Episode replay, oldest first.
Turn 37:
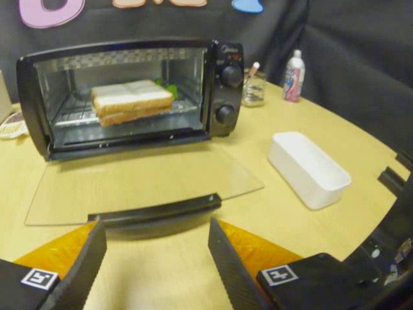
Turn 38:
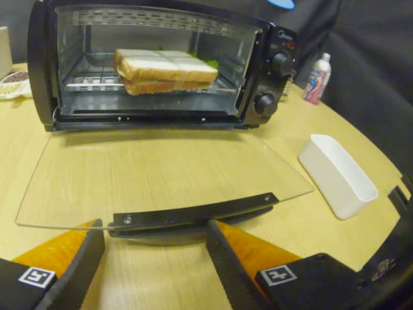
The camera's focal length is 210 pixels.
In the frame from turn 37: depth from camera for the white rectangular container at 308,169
26 centimetres
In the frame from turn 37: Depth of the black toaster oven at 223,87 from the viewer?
32 centimetres
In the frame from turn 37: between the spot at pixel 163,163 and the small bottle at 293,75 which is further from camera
The small bottle at 293,75
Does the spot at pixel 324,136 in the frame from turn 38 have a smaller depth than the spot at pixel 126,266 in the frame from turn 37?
No
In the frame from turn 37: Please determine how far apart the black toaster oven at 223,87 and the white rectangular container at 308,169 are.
19 centimetres
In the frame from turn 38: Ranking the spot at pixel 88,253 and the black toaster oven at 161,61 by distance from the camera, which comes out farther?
The black toaster oven at 161,61
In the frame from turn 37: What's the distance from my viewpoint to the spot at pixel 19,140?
32 centimetres
